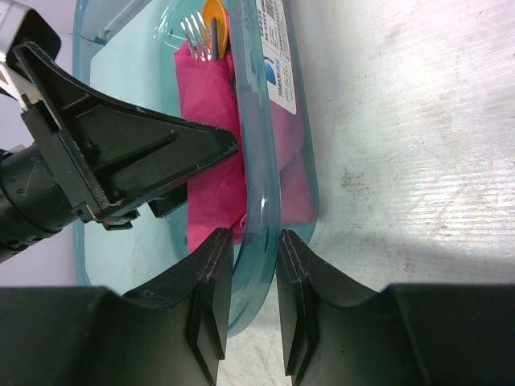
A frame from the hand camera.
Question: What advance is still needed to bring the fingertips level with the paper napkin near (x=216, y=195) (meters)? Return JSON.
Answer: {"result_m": 0.062}

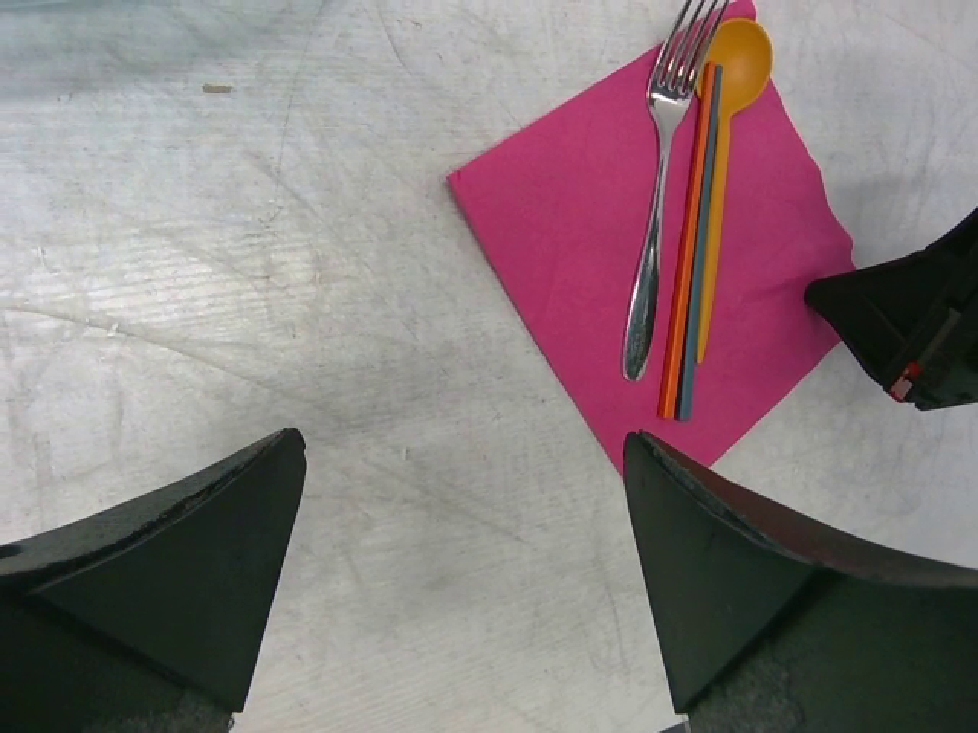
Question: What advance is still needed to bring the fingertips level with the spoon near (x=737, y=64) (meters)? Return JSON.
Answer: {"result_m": 0.246}

